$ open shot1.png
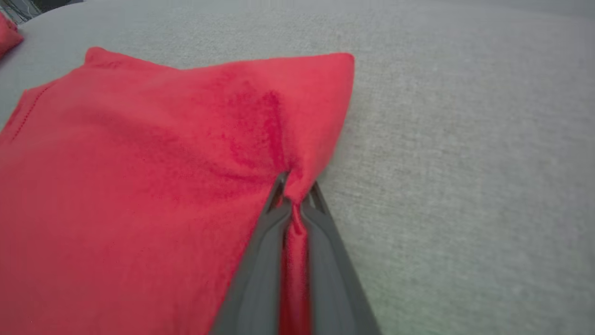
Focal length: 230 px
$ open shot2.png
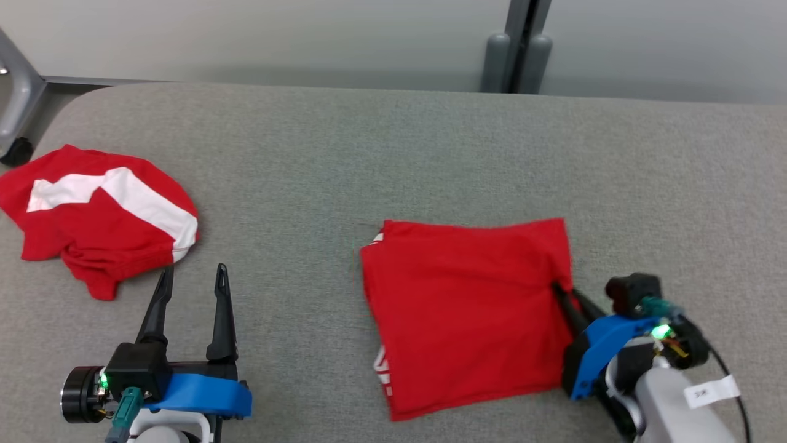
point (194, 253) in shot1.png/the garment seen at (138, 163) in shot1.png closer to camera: Point (194, 253) in shot1.png
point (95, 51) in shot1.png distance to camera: 187 millimetres
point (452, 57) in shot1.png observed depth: 153 millimetres
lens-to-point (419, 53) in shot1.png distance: 158 millimetres
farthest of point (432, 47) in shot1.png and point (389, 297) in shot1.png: Point (432, 47) in shot1.png
